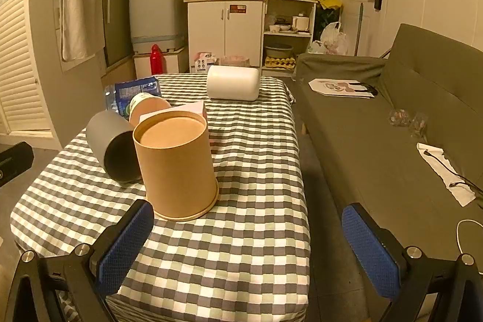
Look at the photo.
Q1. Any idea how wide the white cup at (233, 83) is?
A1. Close to 7.1 centimeters.

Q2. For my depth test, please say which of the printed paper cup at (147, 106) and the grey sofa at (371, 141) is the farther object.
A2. I'd go with the grey sofa.

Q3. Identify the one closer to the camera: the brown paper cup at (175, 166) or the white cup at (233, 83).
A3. The brown paper cup sits closer.

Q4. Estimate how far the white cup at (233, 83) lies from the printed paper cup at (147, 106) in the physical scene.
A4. About 18.2 centimeters, straight-line.

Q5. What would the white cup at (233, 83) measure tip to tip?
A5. Roughly 10.5 centimeters at its longest.

